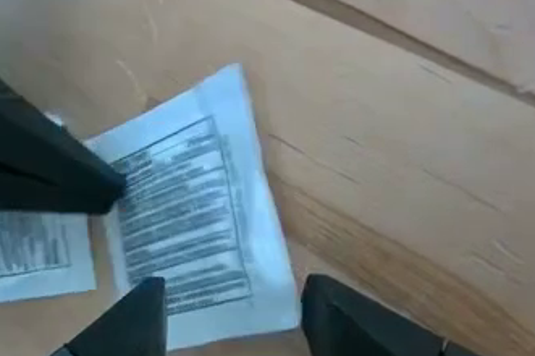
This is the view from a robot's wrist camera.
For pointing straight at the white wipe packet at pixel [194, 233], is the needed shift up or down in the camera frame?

up

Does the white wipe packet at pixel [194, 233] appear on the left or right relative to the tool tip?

left

